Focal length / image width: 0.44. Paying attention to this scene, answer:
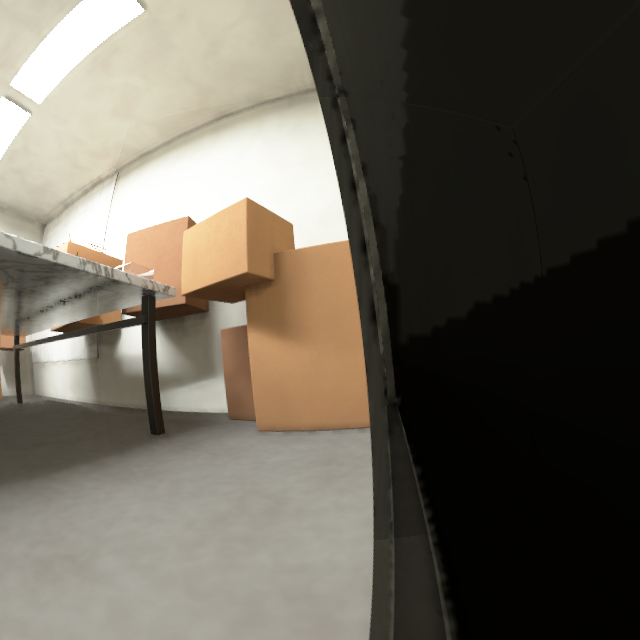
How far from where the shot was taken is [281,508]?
0.53 m

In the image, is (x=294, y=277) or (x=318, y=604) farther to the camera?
(x=294, y=277)

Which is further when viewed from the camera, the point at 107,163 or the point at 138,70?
the point at 107,163

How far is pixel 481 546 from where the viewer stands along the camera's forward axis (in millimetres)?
139

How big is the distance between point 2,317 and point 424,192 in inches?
97.29

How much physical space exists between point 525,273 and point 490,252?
0.126 ft

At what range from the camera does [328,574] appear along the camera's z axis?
0.997ft

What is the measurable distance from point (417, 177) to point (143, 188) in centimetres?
294.1

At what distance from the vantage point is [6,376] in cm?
204.8

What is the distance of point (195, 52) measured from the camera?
1.32 metres

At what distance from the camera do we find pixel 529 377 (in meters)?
0.10

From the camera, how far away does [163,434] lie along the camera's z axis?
1.19 m

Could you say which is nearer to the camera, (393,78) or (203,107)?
(393,78)

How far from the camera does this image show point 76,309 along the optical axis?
128.7cm

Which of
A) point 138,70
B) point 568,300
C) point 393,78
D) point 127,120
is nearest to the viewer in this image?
point 568,300

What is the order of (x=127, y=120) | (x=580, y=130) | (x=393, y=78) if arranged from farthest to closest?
1. (x=127, y=120)
2. (x=393, y=78)
3. (x=580, y=130)

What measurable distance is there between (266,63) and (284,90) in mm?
350

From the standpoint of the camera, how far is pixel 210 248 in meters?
1.29

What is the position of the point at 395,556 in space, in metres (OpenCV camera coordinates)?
(0.119, 0.372, 0.327)

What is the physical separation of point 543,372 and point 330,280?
1190 mm

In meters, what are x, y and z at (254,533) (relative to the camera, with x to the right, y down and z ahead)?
(-0.126, 0.410, 0.428)

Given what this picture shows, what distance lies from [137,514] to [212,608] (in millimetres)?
355

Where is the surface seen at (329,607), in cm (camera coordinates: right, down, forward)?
(1.2, 37.1, 23.2)
